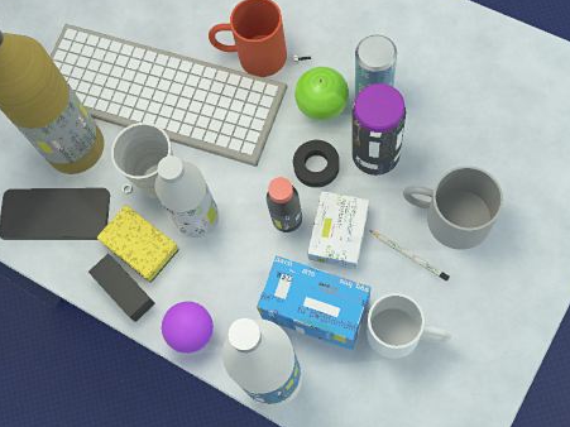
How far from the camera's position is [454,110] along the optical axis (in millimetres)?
1151

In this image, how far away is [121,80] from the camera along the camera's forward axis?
119.2 cm

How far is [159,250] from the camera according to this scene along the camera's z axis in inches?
42.85

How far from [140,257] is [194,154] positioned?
17.2cm

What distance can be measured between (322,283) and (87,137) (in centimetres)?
38.4

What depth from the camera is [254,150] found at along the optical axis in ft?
3.738

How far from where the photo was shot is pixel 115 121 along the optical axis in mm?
1173

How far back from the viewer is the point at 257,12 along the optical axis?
3.780ft

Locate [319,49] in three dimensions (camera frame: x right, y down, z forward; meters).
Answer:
(0.050, -0.240, 1.199)

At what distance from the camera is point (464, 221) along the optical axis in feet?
3.587

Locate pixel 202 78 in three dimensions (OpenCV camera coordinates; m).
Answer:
(-0.119, -0.195, 1.179)

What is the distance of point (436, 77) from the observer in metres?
1.170

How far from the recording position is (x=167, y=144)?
107.0 cm

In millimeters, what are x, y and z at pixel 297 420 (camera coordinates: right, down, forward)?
(16, 262, 1029)
